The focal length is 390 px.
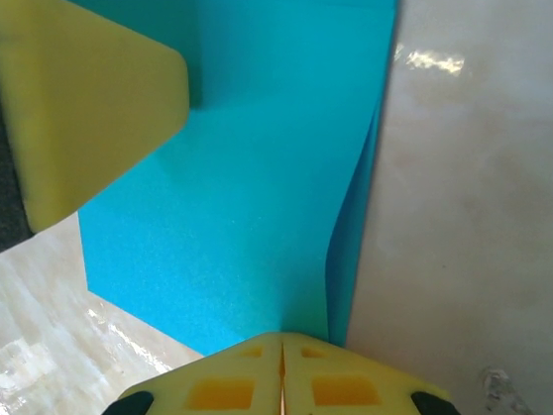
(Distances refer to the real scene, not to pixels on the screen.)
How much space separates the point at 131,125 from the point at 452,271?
62 mm

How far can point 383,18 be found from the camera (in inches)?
2.40

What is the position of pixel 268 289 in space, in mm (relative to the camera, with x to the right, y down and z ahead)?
(-2, 19, 91)

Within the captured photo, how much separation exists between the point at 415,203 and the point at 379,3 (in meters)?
0.03

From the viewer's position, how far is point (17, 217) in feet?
0.17

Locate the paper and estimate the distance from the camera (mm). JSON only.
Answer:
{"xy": [253, 199], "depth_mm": 86}

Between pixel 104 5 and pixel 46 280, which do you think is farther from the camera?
pixel 46 280

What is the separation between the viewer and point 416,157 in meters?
0.07

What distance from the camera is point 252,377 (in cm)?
6.9

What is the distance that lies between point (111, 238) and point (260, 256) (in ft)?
0.18

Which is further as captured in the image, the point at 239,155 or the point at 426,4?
the point at 239,155

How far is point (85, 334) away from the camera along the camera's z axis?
14.8 centimetres

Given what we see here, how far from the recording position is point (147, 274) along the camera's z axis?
0.11 meters

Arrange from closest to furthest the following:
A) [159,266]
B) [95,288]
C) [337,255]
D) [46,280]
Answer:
[337,255], [159,266], [95,288], [46,280]

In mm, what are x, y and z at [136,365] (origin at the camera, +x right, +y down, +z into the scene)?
(-48, 54, 134)

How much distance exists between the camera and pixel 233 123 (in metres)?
0.08

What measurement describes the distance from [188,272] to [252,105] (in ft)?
0.16

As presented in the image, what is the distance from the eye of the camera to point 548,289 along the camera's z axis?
0.195ft
